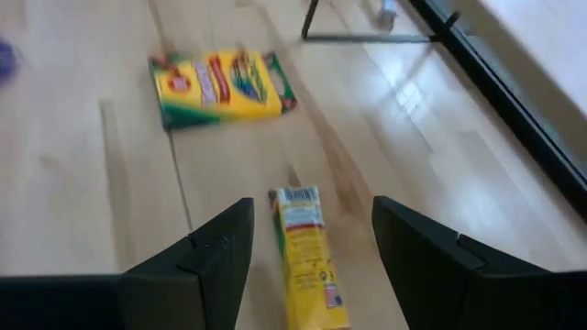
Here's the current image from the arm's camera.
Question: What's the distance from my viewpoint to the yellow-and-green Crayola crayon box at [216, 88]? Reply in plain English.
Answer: Its depth is about 25cm.

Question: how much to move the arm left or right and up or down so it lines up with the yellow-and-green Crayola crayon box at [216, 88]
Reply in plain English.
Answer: 7cm left and 3cm up in the end effector's frame.

